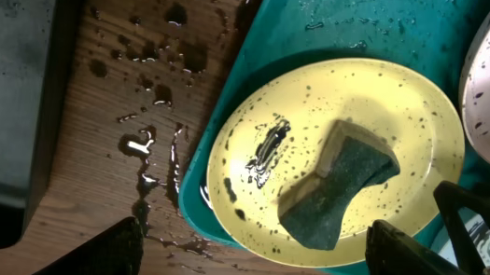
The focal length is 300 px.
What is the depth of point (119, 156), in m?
0.229
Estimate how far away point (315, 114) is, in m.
0.212
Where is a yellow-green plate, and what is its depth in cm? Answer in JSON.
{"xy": [369, 92], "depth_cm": 20.5}
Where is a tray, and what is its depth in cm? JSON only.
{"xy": [396, 9], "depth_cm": 18.4}
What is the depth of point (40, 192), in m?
0.222
